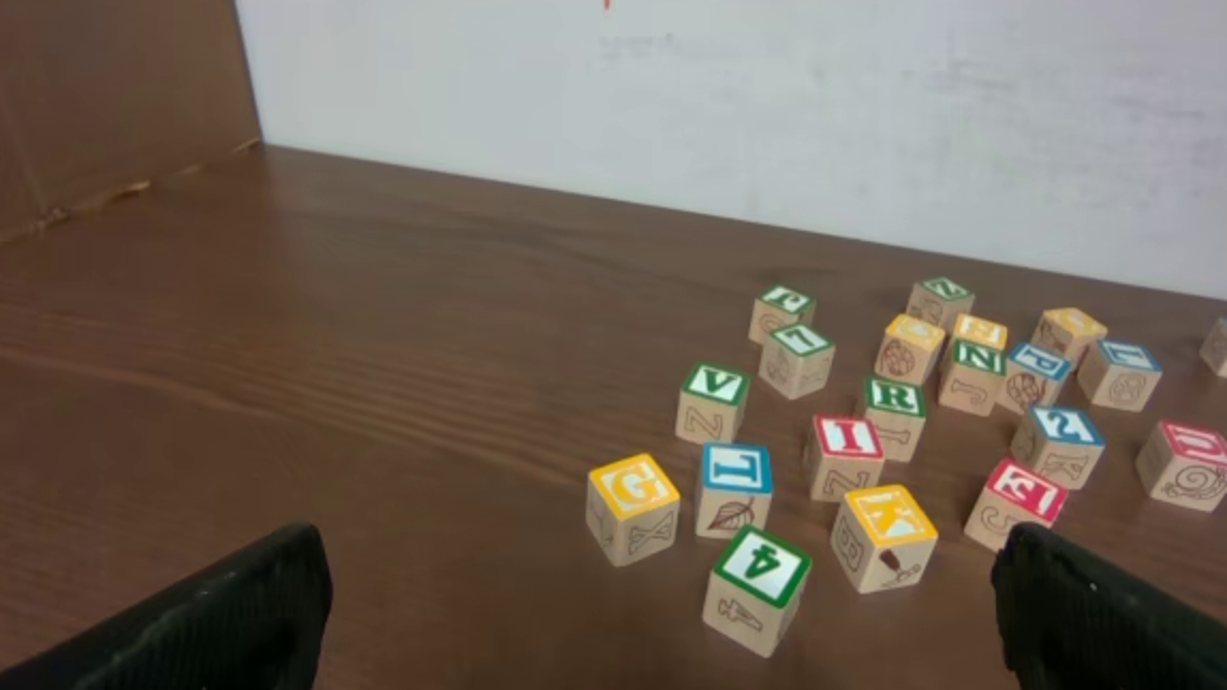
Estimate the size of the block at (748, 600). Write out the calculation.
Actual span ≈ 4.1 cm
Edges: (729, 636), (782, 540)
Span in the image = √((782 - 729)² + (636 - 540)²) = 110 px
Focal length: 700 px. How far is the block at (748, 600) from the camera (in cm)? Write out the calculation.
Distance from the camera = focal length · actual span / span in the image = 700 · 4.1 / 110 = 26.1 cm
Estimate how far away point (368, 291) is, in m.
0.463
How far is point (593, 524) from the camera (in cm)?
30.1
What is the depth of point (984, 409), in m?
0.399
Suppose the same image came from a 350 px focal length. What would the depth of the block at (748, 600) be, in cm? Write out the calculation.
Distance from the camera = focal length · actual span / span in the image = 350 · 4.1 / 110 = 13.0 cm
